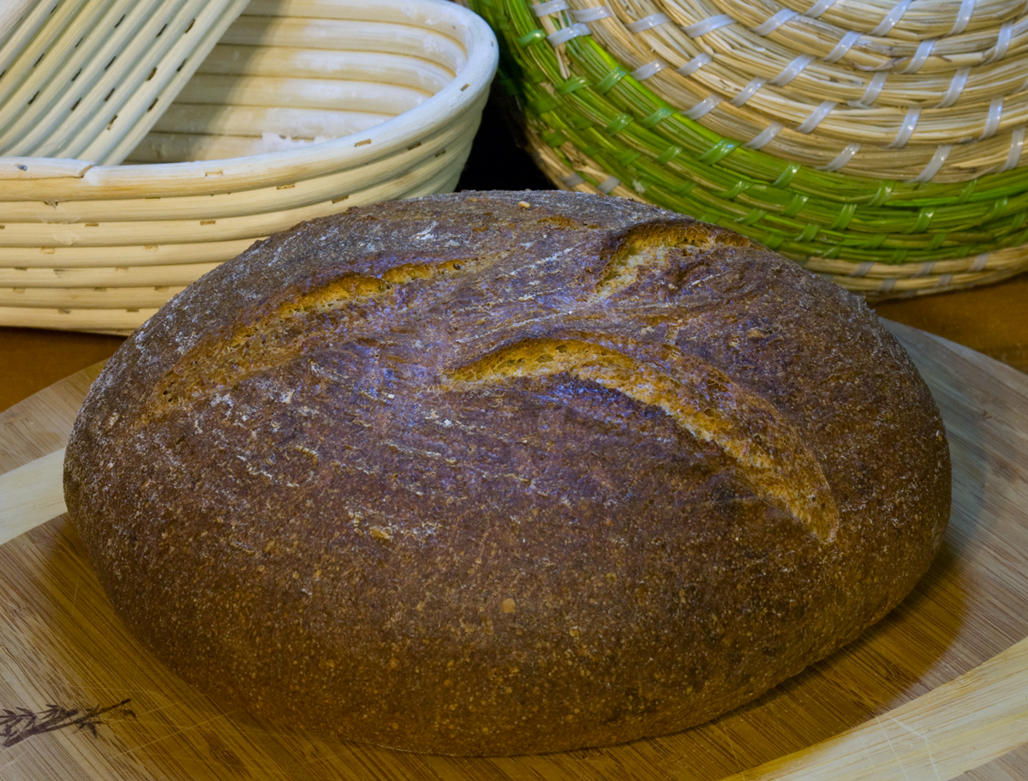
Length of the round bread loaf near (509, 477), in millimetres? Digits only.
260
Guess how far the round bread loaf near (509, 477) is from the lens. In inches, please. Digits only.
17.3
